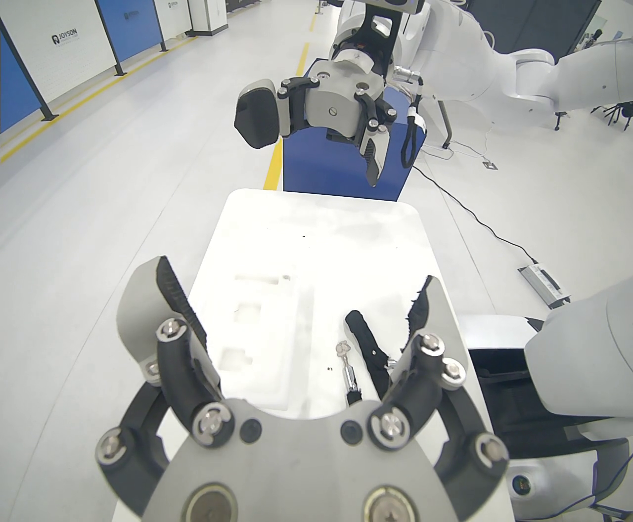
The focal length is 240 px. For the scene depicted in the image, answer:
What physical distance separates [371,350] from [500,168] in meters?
2.727

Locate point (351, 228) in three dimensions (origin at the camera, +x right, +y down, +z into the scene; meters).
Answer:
(0.138, -0.106, 0.676)

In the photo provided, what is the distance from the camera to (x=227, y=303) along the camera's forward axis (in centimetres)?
47.8

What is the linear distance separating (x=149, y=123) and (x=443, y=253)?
2.822 meters

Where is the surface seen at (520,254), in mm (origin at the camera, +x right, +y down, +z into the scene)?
(1469, -74, 1521)

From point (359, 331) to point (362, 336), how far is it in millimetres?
11

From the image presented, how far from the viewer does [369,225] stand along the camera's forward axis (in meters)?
0.689

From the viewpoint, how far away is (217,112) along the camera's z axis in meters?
2.413

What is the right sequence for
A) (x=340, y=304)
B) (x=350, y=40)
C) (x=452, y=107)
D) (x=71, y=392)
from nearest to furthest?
(x=350, y=40) → (x=340, y=304) → (x=71, y=392) → (x=452, y=107)

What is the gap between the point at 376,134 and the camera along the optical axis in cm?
20.8

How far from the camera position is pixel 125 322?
0.082m

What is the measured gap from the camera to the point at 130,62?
3.369 m

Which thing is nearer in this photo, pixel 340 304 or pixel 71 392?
pixel 340 304

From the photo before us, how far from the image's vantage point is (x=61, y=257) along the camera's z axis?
1.251 metres

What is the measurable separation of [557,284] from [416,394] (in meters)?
1.870

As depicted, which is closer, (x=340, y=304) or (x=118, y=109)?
(x=340, y=304)

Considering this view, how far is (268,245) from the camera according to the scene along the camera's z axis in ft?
2.025

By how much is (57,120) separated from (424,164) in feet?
12.106

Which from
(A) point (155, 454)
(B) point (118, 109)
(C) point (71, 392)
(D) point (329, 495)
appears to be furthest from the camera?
(B) point (118, 109)

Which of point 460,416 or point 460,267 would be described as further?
point 460,267

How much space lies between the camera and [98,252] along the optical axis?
1.285 metres

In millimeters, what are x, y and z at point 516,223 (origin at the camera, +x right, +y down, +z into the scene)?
(1612, -315, 1709)

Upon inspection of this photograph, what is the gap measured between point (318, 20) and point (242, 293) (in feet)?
25.824
